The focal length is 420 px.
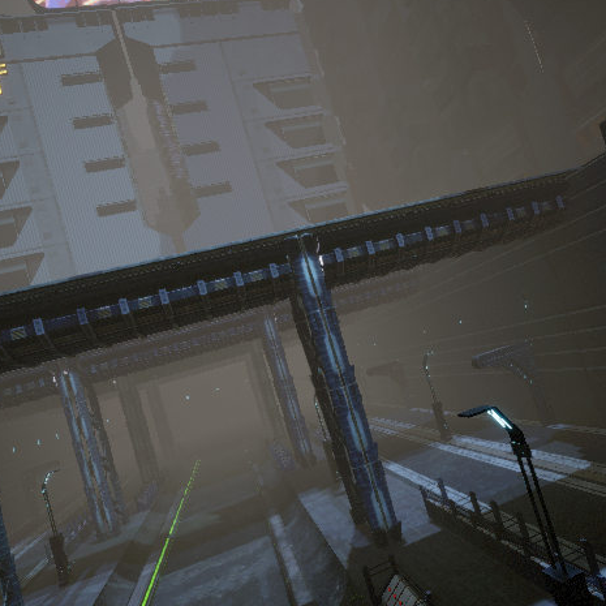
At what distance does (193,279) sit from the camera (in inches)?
600

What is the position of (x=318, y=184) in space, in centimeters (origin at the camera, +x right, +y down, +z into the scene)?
(238, -1687, 6185)

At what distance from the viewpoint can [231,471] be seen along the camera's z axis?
41312 millimetres

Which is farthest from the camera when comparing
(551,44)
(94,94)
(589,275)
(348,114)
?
(348,114)

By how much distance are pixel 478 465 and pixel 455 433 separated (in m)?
7.12

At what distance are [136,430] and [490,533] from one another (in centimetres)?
3964

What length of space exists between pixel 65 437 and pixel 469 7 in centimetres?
6876

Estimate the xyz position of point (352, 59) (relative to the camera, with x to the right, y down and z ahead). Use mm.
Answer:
(7567, -36203, 65475)

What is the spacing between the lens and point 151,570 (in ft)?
65.4

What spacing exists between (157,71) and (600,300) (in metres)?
67.4

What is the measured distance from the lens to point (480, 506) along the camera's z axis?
50.8 ft

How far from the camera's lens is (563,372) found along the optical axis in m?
21.3

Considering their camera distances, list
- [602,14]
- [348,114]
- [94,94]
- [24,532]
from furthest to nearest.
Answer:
[348,114] > [94,94] > [24,532] > [602,14]

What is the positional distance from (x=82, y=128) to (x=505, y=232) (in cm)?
5714

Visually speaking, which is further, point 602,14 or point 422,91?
point 422,91

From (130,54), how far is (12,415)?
56.0 m

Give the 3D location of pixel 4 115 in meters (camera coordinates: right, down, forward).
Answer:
(-37.13, -23.10, 55.28)

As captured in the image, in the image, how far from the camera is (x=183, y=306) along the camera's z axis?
49.9 ft

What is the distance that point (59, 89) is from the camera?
188 feet

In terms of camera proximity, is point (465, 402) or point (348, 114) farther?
point (348, 114)

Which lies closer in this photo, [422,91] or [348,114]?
[422,91]

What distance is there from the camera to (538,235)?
21.3 m

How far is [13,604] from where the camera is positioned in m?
14.3
